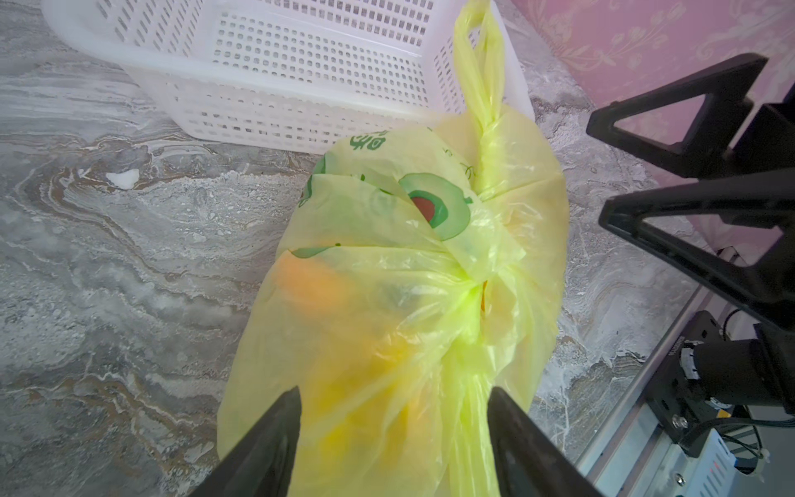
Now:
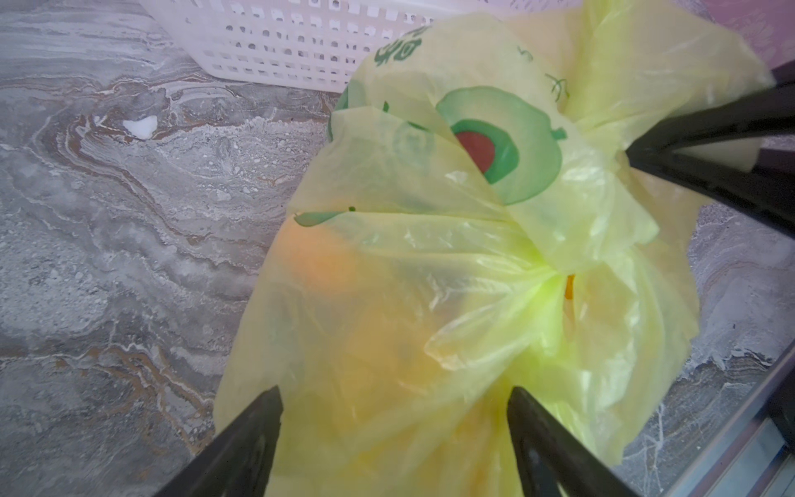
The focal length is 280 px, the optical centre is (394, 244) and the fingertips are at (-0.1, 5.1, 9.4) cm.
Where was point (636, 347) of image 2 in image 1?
[517, 329]
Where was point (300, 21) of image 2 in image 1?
[275, 106]
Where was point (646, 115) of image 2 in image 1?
[517, 190]
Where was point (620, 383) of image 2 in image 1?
[509, 352]
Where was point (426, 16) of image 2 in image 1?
[369, 111]
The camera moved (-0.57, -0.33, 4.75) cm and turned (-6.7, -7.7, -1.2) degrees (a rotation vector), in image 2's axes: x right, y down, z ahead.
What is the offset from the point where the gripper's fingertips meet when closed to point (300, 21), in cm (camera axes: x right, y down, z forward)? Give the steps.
Same point in image 1: (275, 106)
Lens distortion: small
Without the rotation = (275, 106) rotated by (6.7, 7.7, 1.2) degrees = (314, 68)
Parallax in y = 68 - 21 = 47 px
Pixels from centre = 68 - 244 = -176 px
Depth = (focal length * move down - pixels from centre * move ahead) / parallax = (280 * (-0.33) - (-176) * 4.75) / 47 = (-92.4 - (-836)) / 47 = 743.6 / 47 = 15.8 cm
Right of the camera ≈ -5.3 cm
Down from the camera ≈ -11.8 cm
From the fingertips = (right, down, depth) - fingertips = (-5.3, -11.8, 15.8) - (-0.1, 5.1, 9.4) = (-5.2, -16.9, 6.4) cm
If I closed now, would that point be between the fingertips? no
